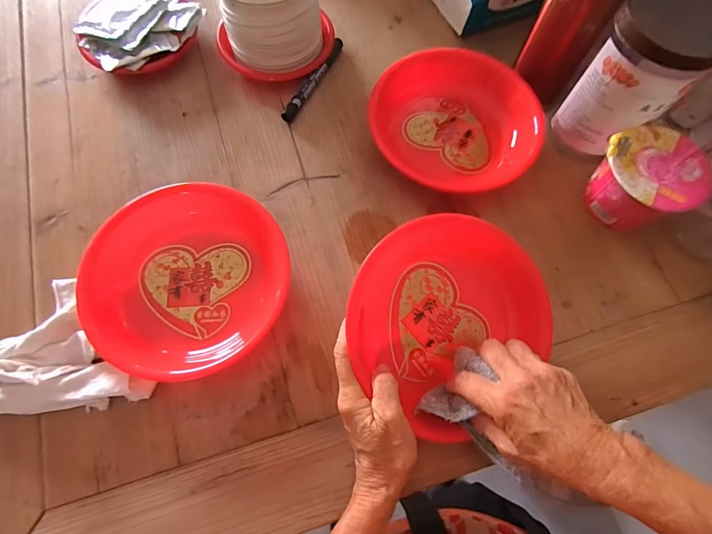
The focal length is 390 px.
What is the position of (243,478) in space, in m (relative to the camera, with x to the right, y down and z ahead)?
(-0.100, 0.187, 0.346)

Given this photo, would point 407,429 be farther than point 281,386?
No

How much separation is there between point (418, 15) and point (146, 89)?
36.8cm

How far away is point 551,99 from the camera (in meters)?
0.465

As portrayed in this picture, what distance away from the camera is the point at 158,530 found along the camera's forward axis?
33.2 centimetres

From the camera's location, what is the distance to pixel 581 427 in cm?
27.0

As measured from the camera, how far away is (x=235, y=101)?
48.1 centimetres

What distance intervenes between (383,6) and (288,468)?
23.00 inches

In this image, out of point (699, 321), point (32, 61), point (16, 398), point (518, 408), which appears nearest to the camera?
point (518, 408)

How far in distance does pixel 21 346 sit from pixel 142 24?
0.380 m

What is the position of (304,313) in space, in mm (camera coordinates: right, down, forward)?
(-52, 47, 395)

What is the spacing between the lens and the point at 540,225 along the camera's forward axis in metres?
0.428

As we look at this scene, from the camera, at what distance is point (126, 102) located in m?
0.471

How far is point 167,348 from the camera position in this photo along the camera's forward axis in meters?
0.361

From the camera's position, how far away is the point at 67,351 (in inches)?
14.00

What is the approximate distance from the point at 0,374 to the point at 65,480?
0.107 m

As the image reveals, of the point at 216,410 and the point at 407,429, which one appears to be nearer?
the point at 407,429

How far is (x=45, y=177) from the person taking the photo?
1.449ft

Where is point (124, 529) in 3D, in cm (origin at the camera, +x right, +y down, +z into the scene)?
(-19.8, 22.5, 33.3)

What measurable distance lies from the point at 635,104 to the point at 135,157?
0.531 meters

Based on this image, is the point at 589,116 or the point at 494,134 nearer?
the point at 589,116

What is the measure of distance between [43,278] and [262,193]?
238 millimetres

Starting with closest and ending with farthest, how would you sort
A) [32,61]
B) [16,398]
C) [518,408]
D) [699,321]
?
[518,408], [16,398], [699,321], [32,61]
